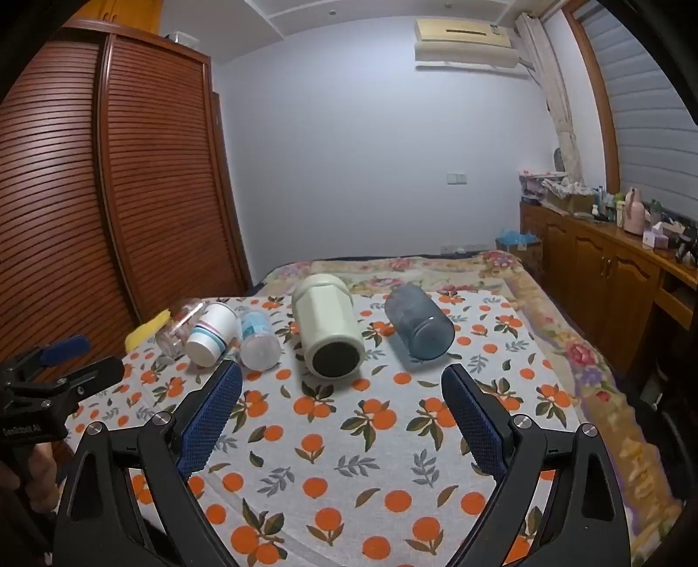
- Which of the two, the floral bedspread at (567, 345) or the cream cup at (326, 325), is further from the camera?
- The floral bedspread.
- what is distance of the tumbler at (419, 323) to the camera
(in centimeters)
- 29.8 cm.
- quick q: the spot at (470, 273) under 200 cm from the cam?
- Yes.
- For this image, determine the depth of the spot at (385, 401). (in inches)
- 10.4 in.
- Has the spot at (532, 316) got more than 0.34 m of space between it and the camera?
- Yes.
